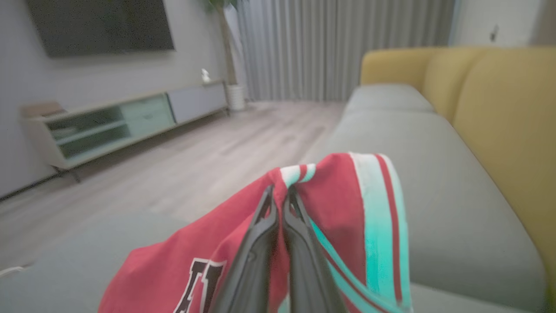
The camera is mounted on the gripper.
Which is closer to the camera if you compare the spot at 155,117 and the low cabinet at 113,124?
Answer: The low cabinet at 113,124
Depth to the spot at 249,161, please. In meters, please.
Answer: 1.65 m
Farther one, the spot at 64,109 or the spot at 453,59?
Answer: The spot at 64,109
